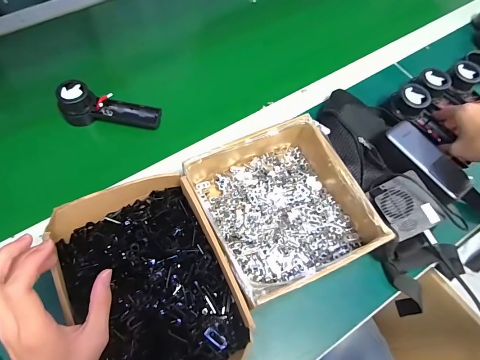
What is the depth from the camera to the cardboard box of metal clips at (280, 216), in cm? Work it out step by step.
Edge pixels: (253, 134), (325, 275)
Real size across the line of sight ≈ 20.8 cm
Size in the image = √((325 - 253)² + (275 - 134)²) = 158 px
Focal length ≈ 310 px
Depth = focal length · real size / size in the image = 310 · 20.8 / 158 = 40.8 cm
